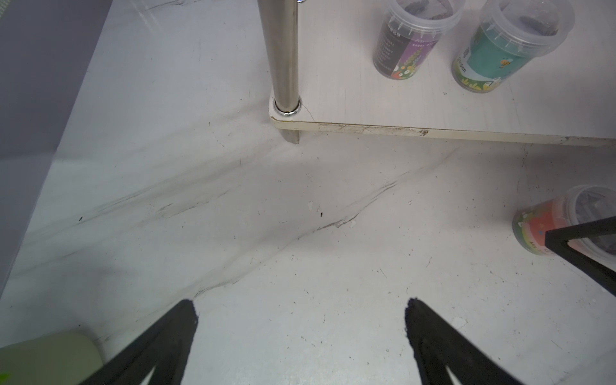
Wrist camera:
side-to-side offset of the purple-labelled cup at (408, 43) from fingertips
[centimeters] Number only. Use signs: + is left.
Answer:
-9.9
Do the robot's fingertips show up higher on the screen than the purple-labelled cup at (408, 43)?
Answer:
no
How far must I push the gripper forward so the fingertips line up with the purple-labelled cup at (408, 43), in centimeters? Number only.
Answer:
17.8
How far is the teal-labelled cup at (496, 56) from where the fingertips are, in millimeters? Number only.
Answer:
268
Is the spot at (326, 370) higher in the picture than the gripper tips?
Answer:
no
